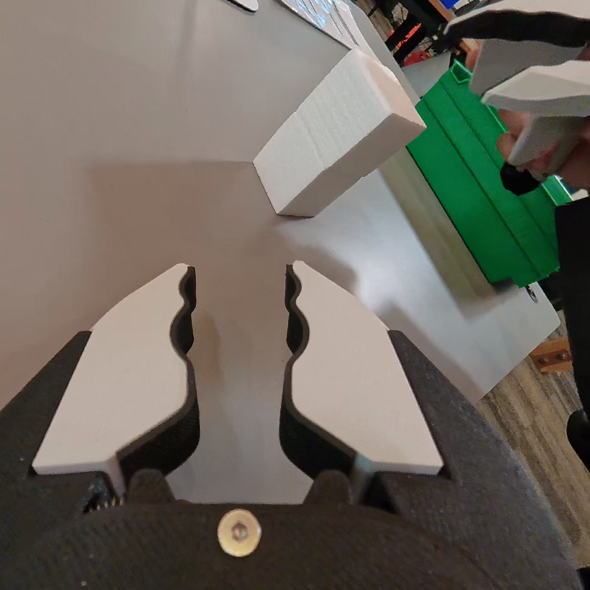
From the viewpoint of this photo, the surface at <30, 98> is 16.2 cm away.
The estimated depth of the surface at <11, 300> from the camera is 12.1 cm.
In this image, the depth of the surface at <249, 37> is roughly 36.8 cm.
The surface at <527, 408> sits 232.2 cm from the camera.
The actual distance between the surface at <249, 37> and the surface at <527, 408> is close to 256.9 cm.
When the surface at <61, 336> and the surface at <544, 84> are compared by camera distance, the farther is the surface at <544, 84>.
The surface at <11, 300> lies at a distance from the surface at <290, 279> of about 10.7 cm.
